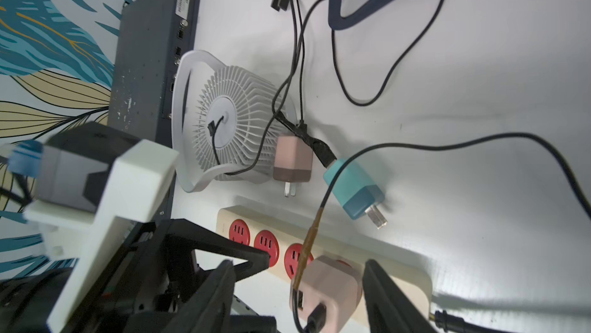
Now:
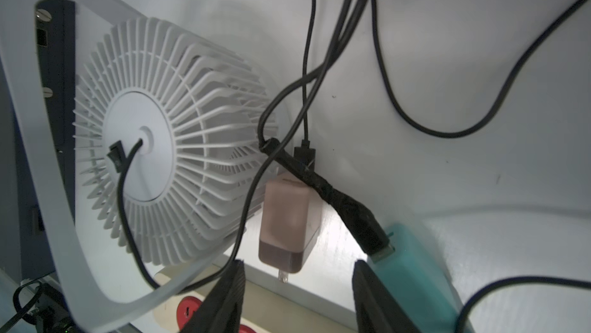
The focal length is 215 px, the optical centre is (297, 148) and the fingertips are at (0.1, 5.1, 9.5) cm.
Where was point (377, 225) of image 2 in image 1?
[330, 150]
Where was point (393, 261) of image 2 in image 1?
[334, 164]
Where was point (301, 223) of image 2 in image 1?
[294, 154]
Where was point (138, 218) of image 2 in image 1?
[215, 155]
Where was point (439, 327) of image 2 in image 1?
[352, 192]
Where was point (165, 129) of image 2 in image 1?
[234, 113]
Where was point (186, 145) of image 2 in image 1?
[241, 120]
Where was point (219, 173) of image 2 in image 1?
[254, 132]
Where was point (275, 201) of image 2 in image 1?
[281, 144]
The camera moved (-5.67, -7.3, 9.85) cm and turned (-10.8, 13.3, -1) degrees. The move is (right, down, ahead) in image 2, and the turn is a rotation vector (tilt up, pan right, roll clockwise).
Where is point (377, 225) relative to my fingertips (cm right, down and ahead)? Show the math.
Match in image 1: (330, 150)
Lens distortion: small
With the camera's turn undone = (330, 150) rotated by (10.8, -13.3, 1) degrees = (280, 109)
Shift in y = 109 - 225 = -116 px
Pixels from centre = 109 - 148 = -39 px
Depth = (focal length * move down - pixels from centre * move ahead) / shift = (215 * (-7.3) - (-39) * 9.85) / (-116) = (-1569.5 - (-384.15)) / (-116) = -1185.35 / (-116) = 10.2 cm
Right of the camera: about 3.8 cm
Down from the camera: about 3.4 cm
Offset = (right, down, depth) - fingertips = (3.8, 3.4, 10.2) - (0.1, 5.1, 9.5) = (3.7, -1.7, 0.7) cm
Is that point where the fingertips would close? maybe
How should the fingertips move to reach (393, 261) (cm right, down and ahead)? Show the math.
Match in image 1: (334, 164)
Lens distortion: small
With the camera's turn undone = (334, 164) rotated by (10.8, -13.3, 1) degrees = (284, 123)
Shift in y = 123 - 261 = -138 px
Pixels from centre = 123 - 148 = -25 px
Depth = (focal length * move down - pixels from centre * move ahead) / shift = (215 * (-7.3) - (-25) * 9.85) / (-138) = (-1569.5 - (-246.25)) / (-138) = -1323.25 / (-138) = 9.6 cm
Right of the camera: about 4.3 cm
Down from the camera: about 4.7 cm
Offset = (right, down, depth) - fingertips = (4.3, 4.7, 9.6) - (0.1, 5.1, 9.5) = (4.2, -0.4, 0.1) cm
Is that point where the fingertips would close? maybe
